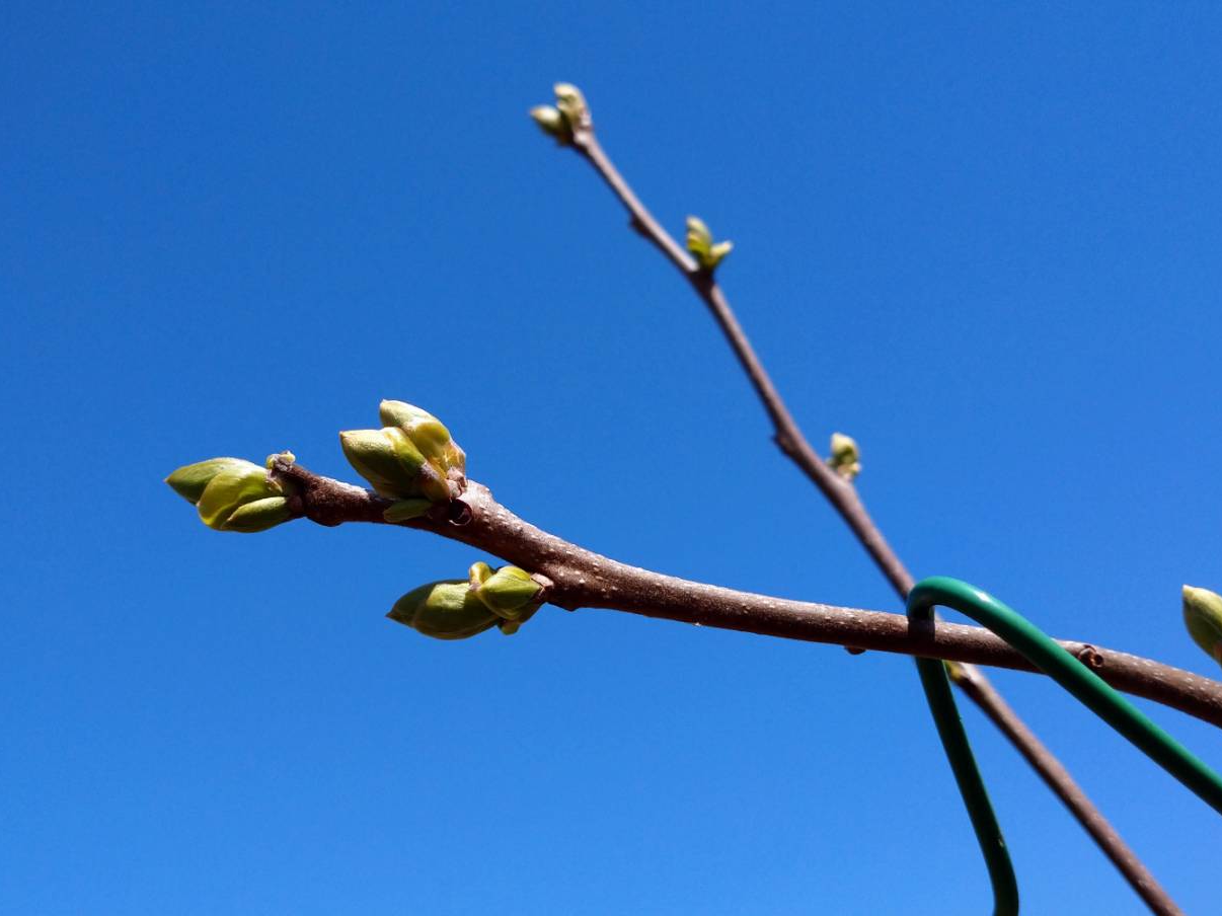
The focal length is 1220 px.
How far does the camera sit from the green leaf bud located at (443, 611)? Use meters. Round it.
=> 0.12 m.
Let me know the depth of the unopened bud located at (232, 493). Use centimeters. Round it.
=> Estimated at 13 cm.
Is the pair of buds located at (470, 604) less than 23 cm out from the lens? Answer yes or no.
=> yes
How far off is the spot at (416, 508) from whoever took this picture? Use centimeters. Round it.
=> Maybe 12 cm.
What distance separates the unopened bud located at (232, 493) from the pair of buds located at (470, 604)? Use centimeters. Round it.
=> That's roughly 3 cm.
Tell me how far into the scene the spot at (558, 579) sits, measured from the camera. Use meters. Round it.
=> Around 0.12 m.
